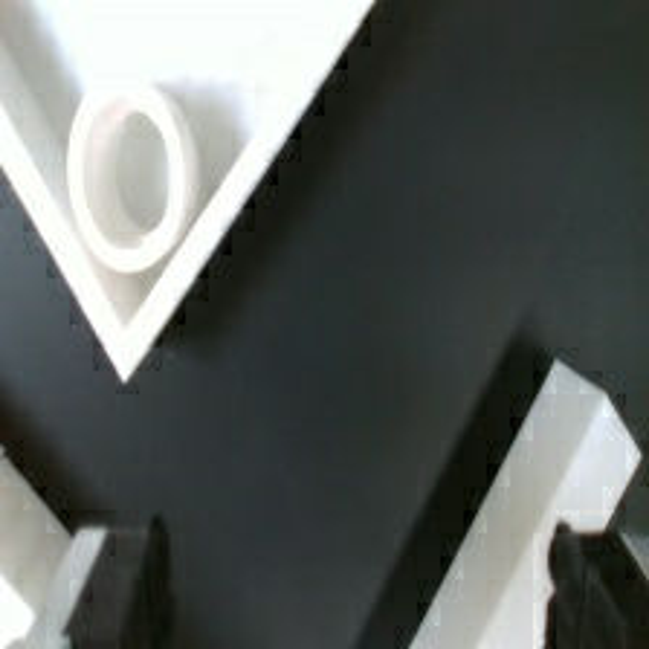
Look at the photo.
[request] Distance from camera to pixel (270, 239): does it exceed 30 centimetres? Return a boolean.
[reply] false
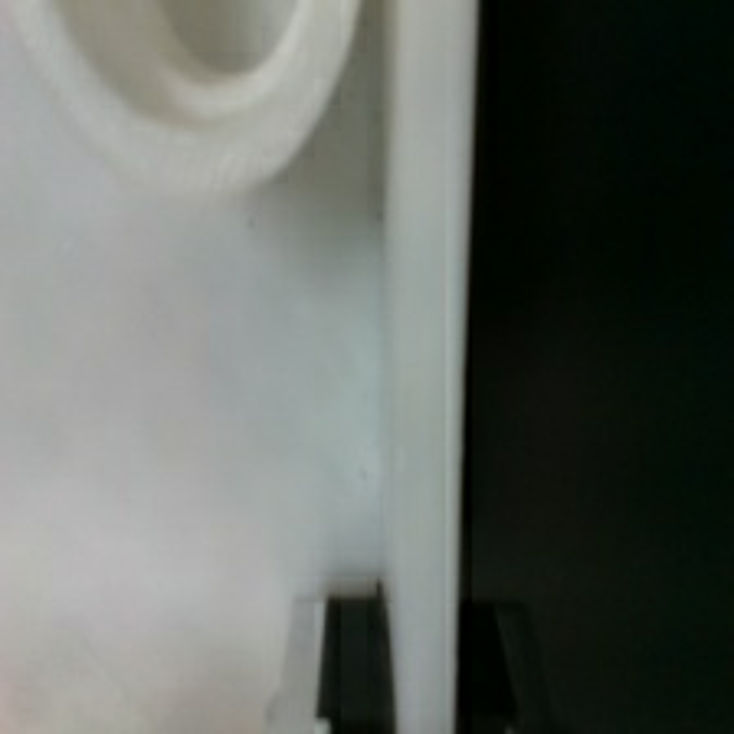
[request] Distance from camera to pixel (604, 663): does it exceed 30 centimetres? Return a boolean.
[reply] false
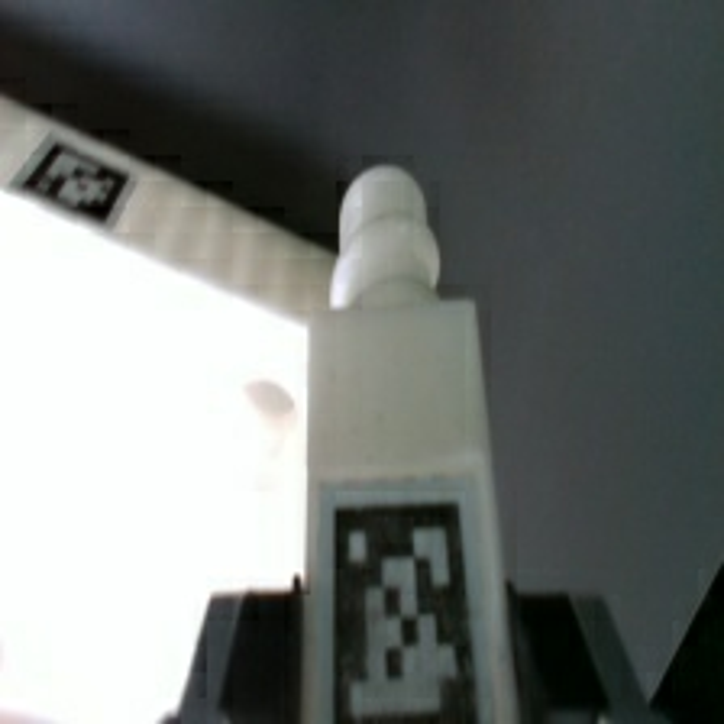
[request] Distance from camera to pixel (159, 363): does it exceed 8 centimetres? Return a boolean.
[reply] true
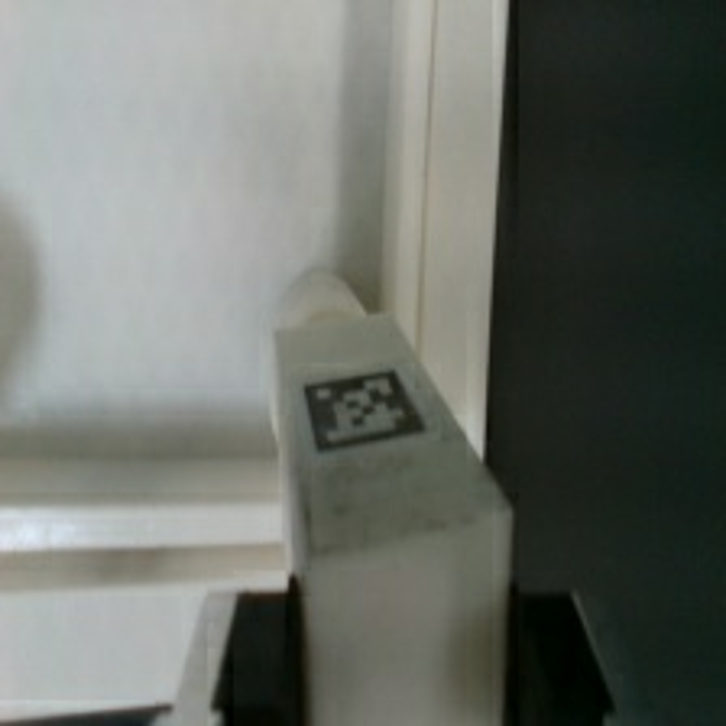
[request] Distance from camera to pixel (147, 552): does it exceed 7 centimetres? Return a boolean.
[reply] true
